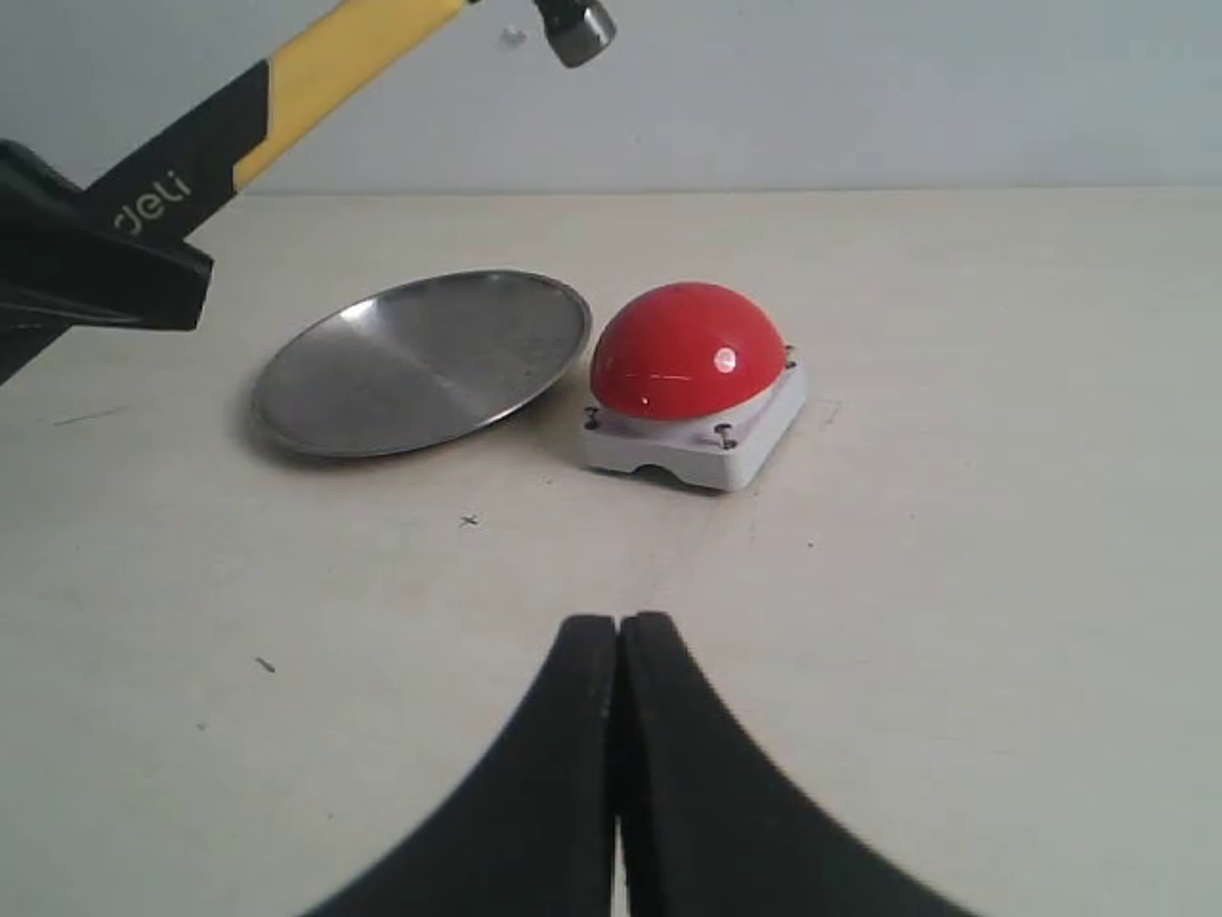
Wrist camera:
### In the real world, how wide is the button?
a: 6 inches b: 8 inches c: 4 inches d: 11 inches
c: 4 inches

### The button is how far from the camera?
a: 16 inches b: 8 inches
a: 16 inches

